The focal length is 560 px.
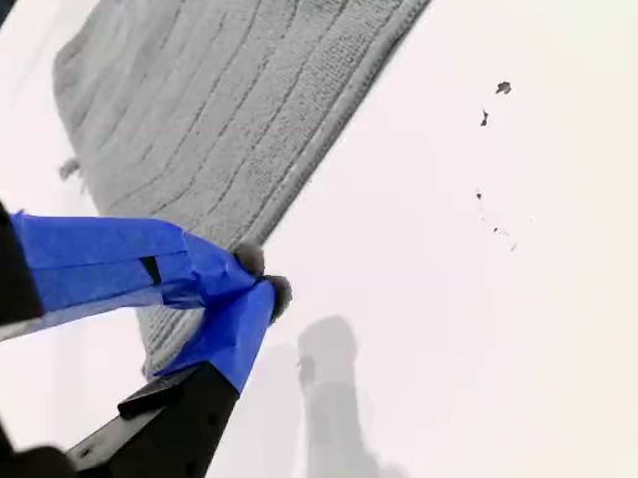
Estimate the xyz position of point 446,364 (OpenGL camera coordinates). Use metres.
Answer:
(0.029, -0.029, -0.128)

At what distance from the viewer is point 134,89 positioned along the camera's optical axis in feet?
1.02

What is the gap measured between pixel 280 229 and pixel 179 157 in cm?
9.0

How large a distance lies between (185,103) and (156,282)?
0.601 ft

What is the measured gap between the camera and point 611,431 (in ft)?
0.33

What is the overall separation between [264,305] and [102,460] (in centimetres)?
5.3

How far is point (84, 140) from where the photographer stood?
0.35m

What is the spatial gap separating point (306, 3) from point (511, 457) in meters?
0.17

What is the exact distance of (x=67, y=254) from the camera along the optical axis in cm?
8.2

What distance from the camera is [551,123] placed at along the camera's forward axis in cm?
12.5

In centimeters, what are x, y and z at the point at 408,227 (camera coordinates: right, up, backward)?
(2.3, 0.3, -14.6)

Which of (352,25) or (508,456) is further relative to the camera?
(352,25)

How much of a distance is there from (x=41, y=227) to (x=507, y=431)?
94 mm

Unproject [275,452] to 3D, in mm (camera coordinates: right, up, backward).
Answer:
(-12, -60, -159)

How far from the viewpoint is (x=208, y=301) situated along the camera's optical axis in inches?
4.64

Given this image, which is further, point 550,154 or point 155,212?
point 155,212

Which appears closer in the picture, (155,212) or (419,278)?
(419,278)

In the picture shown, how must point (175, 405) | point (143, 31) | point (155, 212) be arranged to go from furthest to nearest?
1. point (143, 31)
2. point (155, 212)
3. point (175, 405)

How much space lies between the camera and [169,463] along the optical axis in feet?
0.27

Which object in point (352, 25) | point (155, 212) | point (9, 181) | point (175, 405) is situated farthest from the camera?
point (9, 181)

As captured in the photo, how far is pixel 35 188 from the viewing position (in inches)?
15.37

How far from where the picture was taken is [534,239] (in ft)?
0.40

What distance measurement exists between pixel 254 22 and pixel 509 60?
133 mm
